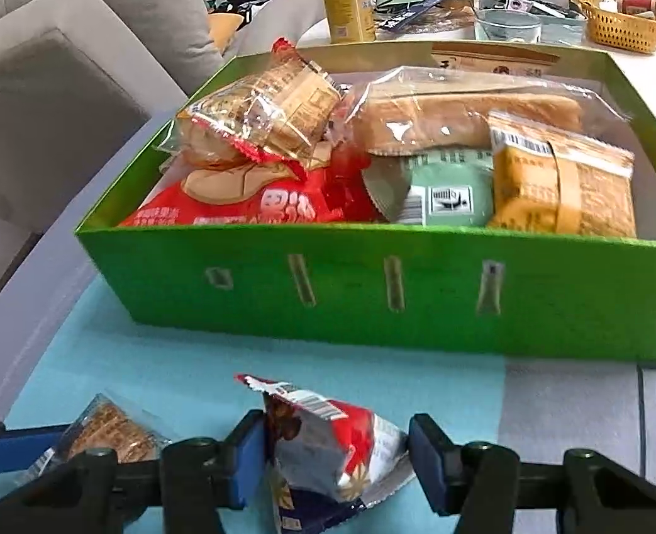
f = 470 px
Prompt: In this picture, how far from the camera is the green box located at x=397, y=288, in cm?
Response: 17.5 centimeters

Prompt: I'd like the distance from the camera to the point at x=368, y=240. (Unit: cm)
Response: 16.1 centimeters

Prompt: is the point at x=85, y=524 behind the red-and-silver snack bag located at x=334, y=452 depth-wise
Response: No

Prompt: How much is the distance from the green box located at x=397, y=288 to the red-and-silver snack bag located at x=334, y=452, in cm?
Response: 7.5 centimeters

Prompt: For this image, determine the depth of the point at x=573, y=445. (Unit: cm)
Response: 15.4 centimeters

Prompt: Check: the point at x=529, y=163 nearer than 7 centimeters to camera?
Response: No

